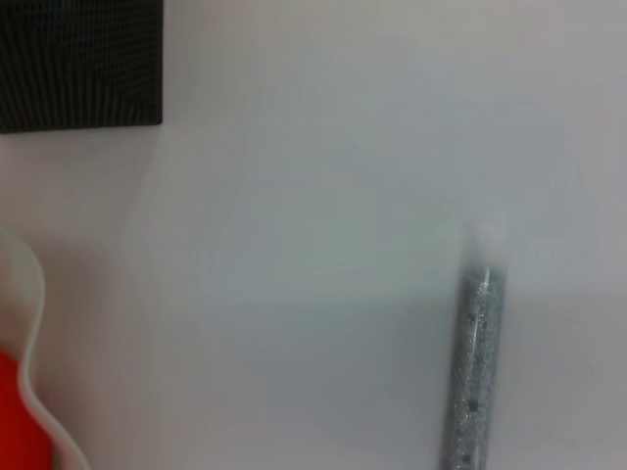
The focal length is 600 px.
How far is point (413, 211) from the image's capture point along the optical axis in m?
0.216

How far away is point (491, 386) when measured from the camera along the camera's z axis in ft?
0.665

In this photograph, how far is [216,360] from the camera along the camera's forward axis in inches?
8.71

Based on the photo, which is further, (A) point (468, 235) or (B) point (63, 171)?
(B) point (63, 171)

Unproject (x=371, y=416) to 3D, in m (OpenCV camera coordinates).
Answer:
(0.023, 0.063, 0.210)

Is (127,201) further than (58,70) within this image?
Yes

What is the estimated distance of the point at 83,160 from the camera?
0.240 meters

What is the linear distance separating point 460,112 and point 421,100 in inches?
0.58

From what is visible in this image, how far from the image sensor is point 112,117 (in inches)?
8.84

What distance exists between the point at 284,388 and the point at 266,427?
1.5cm

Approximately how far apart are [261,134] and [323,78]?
0.032 meters

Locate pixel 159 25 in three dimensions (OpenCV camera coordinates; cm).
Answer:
(-5.7, -8.2, 23.3)

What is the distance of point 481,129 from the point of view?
0.216 metres

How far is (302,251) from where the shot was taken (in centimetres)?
22.1

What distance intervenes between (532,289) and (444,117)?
6.8 centimetres

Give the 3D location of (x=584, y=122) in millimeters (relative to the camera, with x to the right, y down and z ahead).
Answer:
(97, -40, 210)

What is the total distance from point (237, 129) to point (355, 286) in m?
0.075

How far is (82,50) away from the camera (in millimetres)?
176

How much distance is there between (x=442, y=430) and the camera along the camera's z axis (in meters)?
0.206

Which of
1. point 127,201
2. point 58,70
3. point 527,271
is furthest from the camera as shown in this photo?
point 127,201

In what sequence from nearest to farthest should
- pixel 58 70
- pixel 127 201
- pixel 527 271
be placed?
pixel 58 70 < pixel 527 271 < pixel 127 201

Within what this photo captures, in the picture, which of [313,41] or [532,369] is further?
[313,41]

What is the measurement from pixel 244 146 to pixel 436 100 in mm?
74
